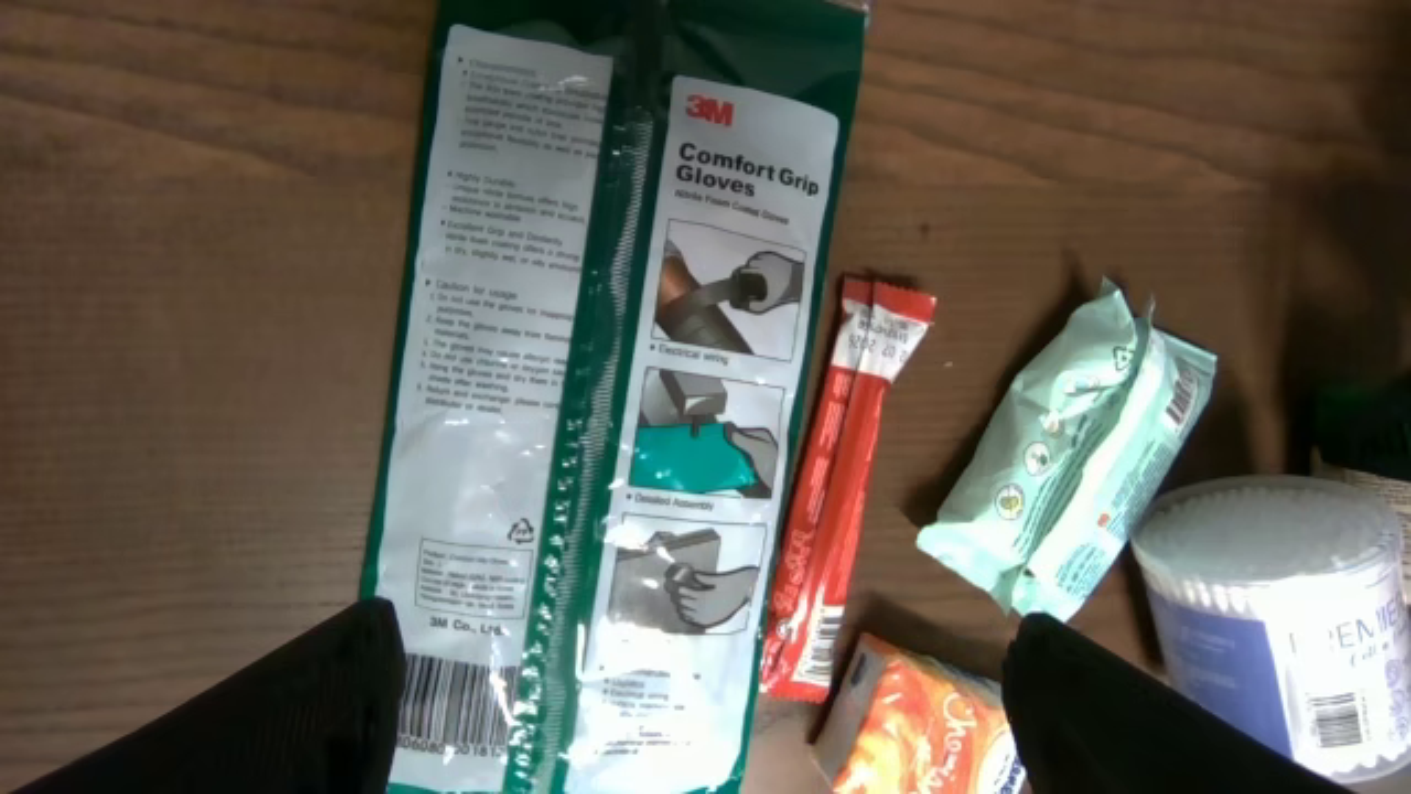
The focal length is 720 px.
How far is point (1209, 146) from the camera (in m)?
0.293
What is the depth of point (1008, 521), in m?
0.255
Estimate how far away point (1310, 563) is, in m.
0.236
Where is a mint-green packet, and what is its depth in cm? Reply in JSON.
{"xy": [1105, 400], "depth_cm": 26.0}
